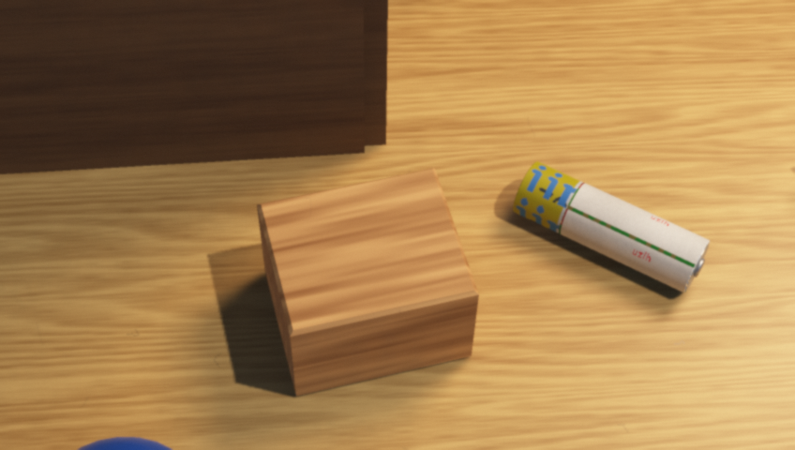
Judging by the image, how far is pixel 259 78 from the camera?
48.7cm

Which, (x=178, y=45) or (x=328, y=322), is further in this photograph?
(x=178, y=45)

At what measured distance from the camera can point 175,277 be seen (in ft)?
1.625

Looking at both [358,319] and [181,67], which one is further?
[181,67]

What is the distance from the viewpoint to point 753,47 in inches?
22.17

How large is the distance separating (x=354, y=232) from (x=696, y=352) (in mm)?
130

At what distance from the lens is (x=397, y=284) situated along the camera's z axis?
0.443m

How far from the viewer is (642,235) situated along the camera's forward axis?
0.485 m

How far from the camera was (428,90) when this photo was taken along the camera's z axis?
54.7 cm

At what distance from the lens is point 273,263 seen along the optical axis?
448 millimetres

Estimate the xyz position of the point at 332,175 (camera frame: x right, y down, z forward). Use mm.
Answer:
(-25, -19, 523)

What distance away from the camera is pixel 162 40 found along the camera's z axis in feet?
1.531

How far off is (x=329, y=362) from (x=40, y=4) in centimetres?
15.2

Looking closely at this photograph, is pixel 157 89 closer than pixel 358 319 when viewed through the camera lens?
No

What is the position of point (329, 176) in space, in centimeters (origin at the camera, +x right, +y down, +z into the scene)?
(-2.6, -1.9, 52.2)

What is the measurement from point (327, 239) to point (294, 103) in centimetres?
7.0

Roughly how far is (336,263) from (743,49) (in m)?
0.218
